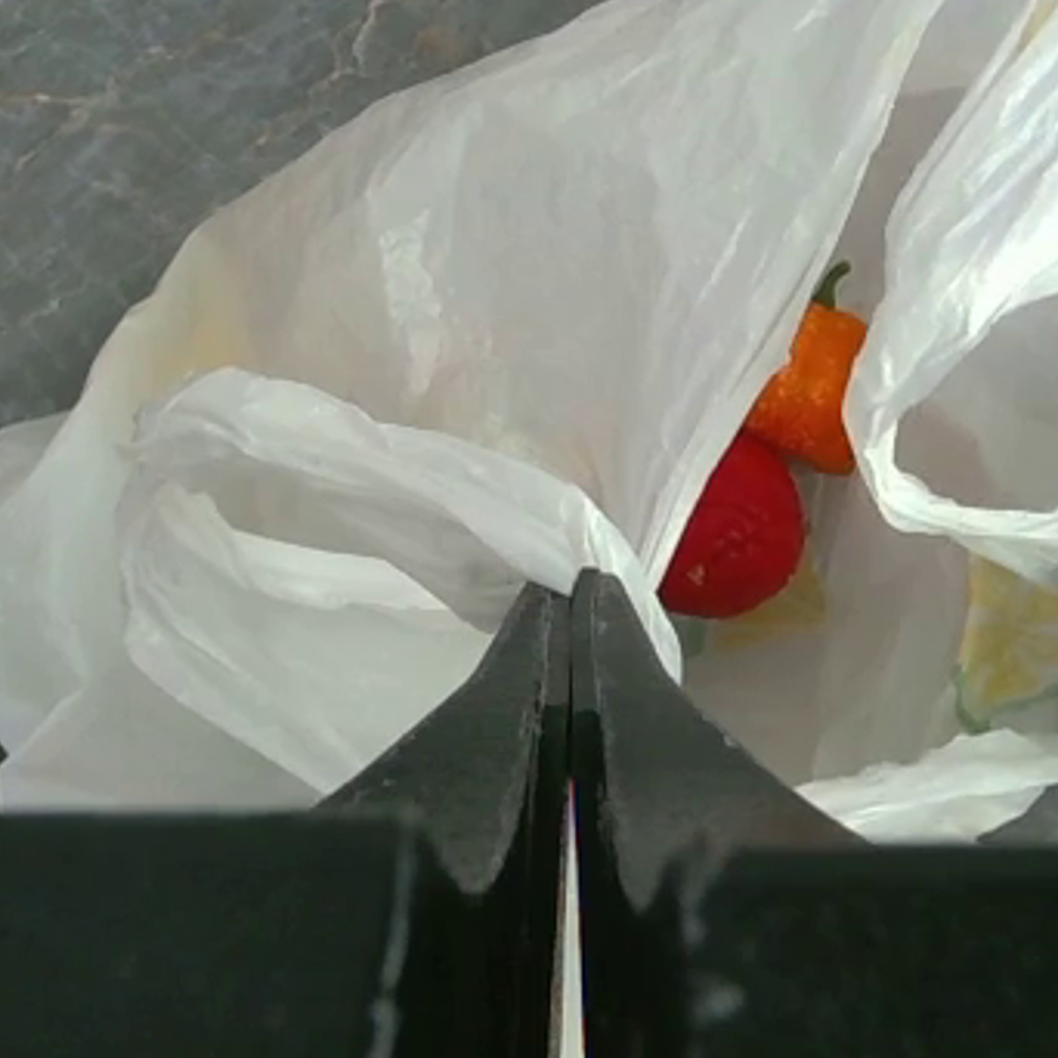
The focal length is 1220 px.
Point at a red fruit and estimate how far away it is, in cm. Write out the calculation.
Pixel: (737, 555)
Endpoints: (706, 617), (783, 462)
Size in pixels = √((783 − 706)² + (617 − 462)²) = 173 px
Actual size ≈ 5.9 cm
Distance from the camera = focal length × actual size / size in pixels = 1220 × 5.9 / 173 = 41.6 cm
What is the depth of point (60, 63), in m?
0.45
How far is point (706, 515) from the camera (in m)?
0.40
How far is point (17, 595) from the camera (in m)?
0.34
